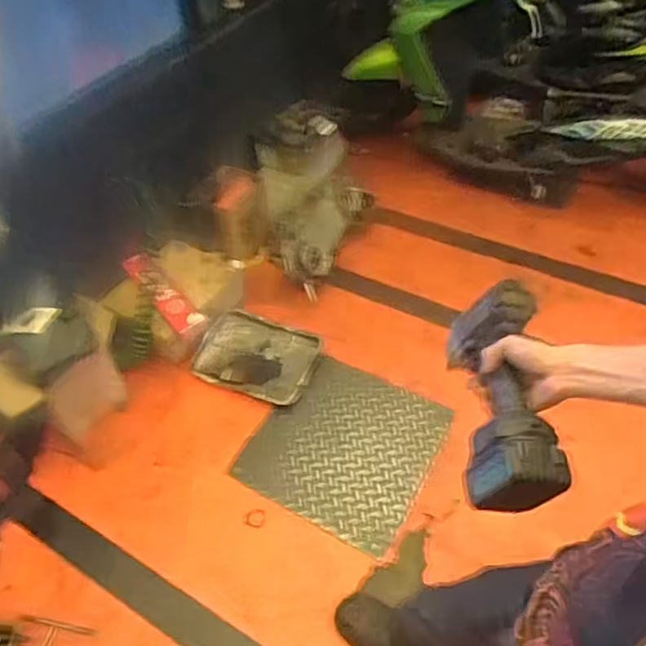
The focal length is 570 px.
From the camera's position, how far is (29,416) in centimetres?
159.1

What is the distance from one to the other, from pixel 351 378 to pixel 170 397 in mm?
568

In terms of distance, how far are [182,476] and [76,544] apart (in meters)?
0.311

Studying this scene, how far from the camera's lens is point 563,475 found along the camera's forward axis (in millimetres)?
615

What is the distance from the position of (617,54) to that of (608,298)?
3.377 feet

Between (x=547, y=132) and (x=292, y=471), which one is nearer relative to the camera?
(x=292, y=471)

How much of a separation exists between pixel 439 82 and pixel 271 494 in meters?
1.949

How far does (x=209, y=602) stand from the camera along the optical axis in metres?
1.378

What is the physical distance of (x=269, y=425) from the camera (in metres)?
1.680

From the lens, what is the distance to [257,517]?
151.4cm

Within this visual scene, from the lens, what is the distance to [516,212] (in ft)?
7.091

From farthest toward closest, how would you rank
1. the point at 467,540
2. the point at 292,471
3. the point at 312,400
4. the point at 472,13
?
1. the point at 472,13
2. the point at 312,400
3. the point at 292,471
4. the point at 467,540

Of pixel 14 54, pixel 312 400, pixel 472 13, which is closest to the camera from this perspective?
pixel 14 54

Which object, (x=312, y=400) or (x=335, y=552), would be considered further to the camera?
(x=312, y=400)

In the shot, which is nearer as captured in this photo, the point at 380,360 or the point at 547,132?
the point at 380,360

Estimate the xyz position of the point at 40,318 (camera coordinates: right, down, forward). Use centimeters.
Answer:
(-75.9, -1.2, 151.9)

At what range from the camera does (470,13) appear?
2.066 m

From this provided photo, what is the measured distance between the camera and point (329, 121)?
2.325 m

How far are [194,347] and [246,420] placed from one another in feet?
1.016

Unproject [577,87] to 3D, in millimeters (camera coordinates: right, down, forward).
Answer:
(1000, -923, 2220)

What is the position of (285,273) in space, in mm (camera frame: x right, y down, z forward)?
(-138, -180, 2062)

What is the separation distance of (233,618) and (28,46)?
1.360 metres

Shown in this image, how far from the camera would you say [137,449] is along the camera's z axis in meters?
1.633
